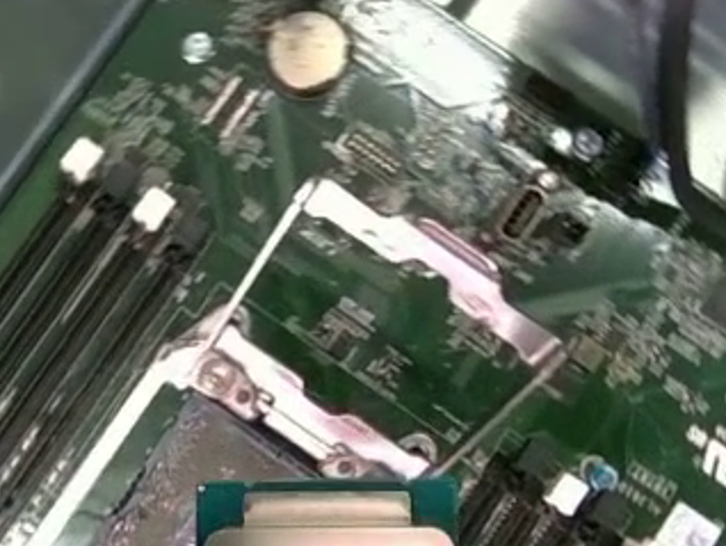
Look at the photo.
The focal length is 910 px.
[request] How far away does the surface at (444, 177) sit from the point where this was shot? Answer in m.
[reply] 0.230 m
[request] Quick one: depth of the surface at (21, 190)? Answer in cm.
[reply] 21.7 cm
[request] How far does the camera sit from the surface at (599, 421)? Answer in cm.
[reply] 23.2 cm
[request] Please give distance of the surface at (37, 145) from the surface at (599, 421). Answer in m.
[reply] 0.154 m
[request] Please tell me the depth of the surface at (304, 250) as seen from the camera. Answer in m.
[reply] 0.225 m
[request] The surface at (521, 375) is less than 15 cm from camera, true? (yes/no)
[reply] No
